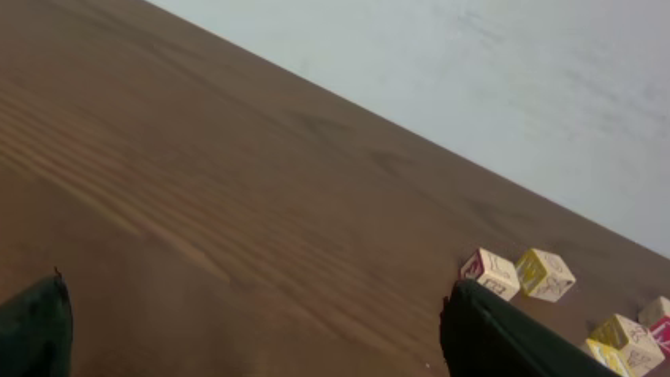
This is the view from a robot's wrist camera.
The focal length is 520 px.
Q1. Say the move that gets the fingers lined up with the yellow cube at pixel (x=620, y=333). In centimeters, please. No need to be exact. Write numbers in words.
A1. Right by twenty-seven centimetres, down by twenty-four centimetres.

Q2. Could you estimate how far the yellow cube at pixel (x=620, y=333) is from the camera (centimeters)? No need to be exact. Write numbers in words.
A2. Thirty-nine centimetres.

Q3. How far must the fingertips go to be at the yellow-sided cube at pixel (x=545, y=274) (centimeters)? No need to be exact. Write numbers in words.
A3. Forty-one centimetres.

